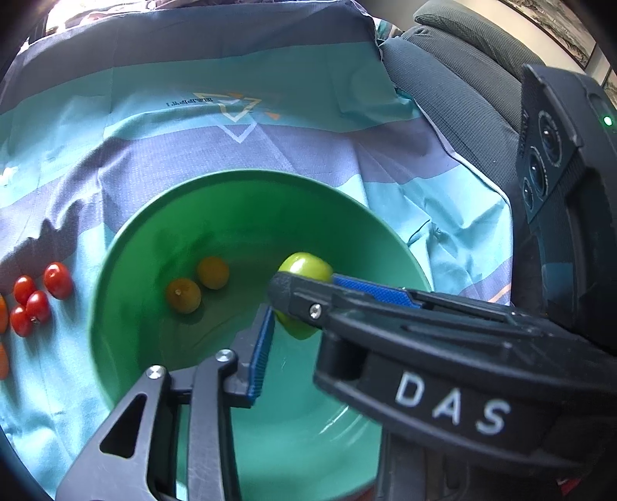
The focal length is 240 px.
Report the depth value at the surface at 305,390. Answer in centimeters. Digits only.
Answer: 15.5
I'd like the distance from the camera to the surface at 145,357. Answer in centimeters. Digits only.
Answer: 11.2
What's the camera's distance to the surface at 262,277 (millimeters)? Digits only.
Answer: 195
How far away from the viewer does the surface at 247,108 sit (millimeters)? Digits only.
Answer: 358
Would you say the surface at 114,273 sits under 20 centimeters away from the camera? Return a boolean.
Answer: True
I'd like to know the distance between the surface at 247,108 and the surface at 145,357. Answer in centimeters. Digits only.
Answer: 40.7
